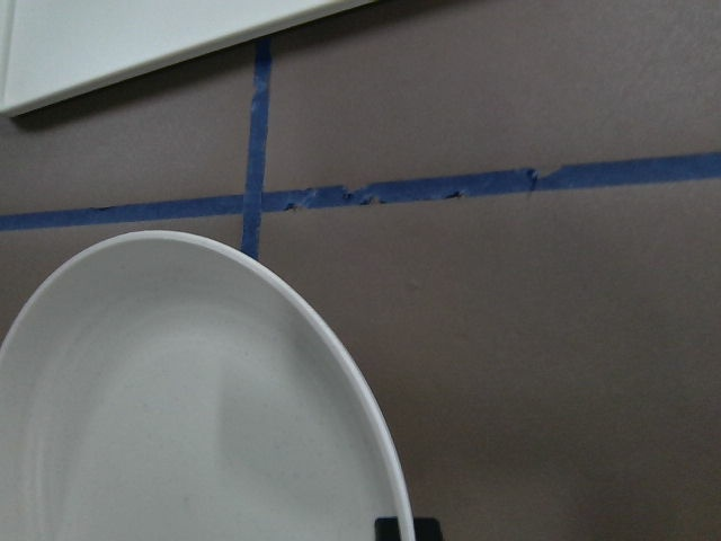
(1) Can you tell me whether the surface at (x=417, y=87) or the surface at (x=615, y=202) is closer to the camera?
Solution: The surface at (x=615, y=202).
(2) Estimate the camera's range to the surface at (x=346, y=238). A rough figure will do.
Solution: Roughly 9 inches.
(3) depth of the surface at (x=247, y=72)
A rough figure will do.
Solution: Roughly 10 inches.
